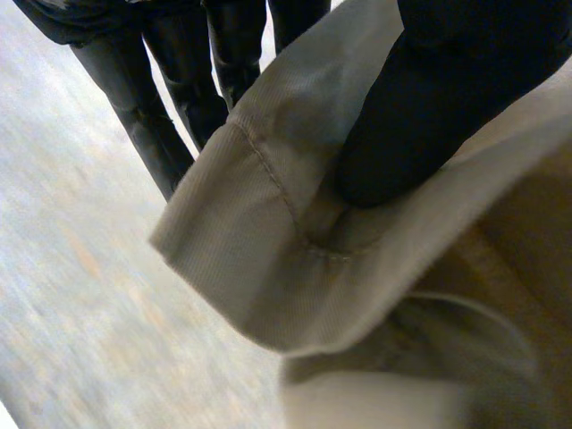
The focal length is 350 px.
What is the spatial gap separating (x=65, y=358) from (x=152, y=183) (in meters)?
0.348

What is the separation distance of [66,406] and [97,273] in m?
0.229

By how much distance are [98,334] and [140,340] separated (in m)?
0.074

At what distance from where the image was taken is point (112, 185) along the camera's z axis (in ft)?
2.183

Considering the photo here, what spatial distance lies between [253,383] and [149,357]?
0.199m

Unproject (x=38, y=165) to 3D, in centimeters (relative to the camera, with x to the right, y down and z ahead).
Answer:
(-46.2, -9.6, 64.7)

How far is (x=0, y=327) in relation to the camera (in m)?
0.602

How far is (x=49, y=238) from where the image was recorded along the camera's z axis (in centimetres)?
63.7

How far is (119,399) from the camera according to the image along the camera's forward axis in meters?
0.618

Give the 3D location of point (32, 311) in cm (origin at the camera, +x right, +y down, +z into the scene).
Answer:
(-44.9, 16.6, 61.4)

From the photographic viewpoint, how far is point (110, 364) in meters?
0.625

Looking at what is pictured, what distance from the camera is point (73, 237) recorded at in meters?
0.644

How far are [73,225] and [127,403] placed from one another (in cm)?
33.7

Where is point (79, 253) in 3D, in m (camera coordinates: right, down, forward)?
(-0.383, 0.066, 0.642)

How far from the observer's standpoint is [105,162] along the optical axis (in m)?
0.667

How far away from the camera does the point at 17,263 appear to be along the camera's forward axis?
0.622 m

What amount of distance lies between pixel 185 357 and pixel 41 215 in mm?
372

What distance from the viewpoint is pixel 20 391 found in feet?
1.945
